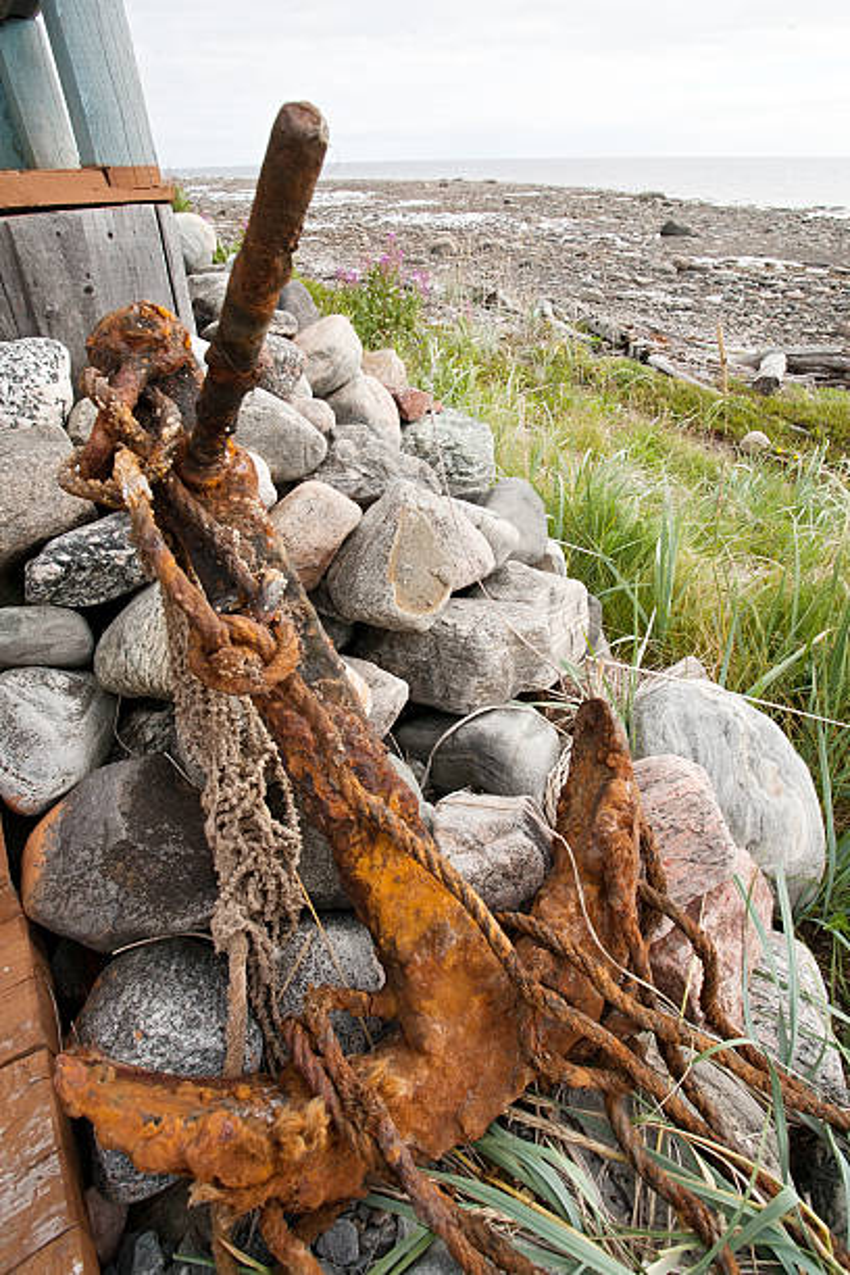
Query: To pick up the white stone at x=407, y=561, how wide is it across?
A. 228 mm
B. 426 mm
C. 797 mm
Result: A
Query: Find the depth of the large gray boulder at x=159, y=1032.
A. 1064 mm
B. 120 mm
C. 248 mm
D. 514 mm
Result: A
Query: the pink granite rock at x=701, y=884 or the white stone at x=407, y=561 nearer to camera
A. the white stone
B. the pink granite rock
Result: B
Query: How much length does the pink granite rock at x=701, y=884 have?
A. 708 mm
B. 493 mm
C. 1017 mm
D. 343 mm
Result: D
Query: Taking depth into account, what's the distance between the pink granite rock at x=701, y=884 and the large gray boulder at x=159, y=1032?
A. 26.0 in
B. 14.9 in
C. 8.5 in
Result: A
